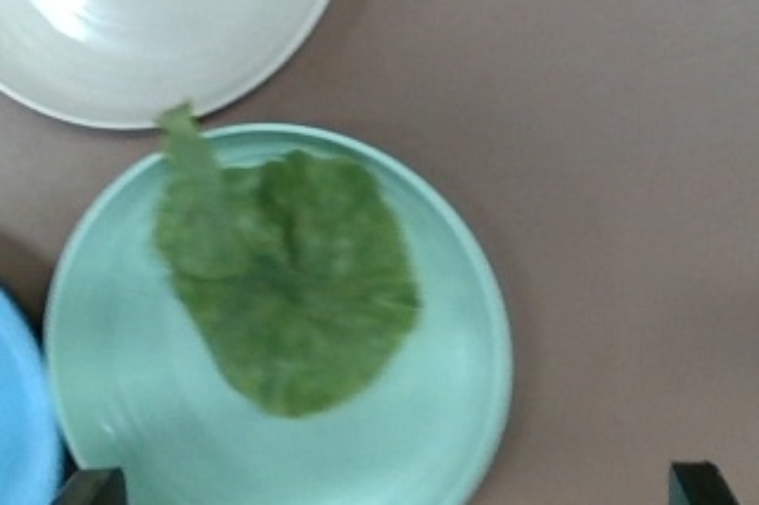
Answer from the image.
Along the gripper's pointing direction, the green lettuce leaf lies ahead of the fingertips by 23 cm.
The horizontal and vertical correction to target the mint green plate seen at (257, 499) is 8 cm left and 12 cm down.
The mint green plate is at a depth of 40 cm.
